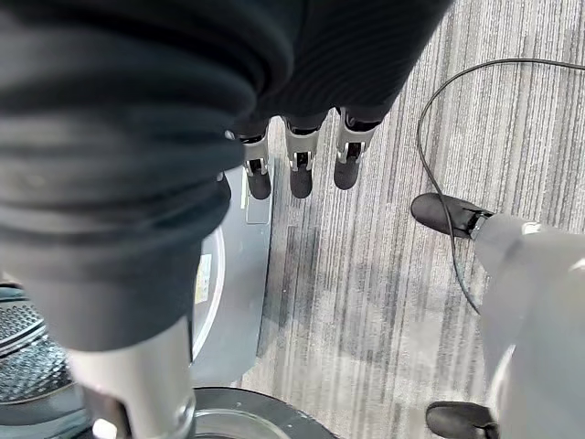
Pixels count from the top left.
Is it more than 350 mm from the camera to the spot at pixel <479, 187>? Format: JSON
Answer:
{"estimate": true}
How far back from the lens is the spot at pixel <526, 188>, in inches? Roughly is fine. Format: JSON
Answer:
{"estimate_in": 20}
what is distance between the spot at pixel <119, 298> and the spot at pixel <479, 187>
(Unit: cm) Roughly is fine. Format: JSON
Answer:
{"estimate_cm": 64}
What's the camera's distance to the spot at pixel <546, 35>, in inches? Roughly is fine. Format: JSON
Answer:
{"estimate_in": 19}
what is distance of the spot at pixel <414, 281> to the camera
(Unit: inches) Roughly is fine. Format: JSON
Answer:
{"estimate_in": 23}
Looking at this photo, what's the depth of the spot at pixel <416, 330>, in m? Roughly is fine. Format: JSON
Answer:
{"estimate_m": 0.59}
